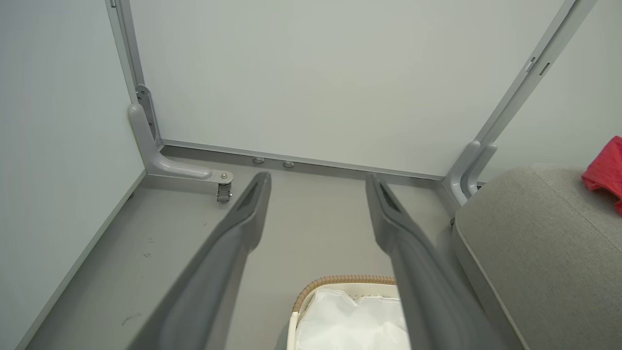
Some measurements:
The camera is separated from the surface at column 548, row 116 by 27.9 inches.
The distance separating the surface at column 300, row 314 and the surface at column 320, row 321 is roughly 2.4 inches.
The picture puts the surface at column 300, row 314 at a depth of 14.8 inches.
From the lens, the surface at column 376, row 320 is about 17.1 inches away.
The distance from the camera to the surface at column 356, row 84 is 25.0 inches.
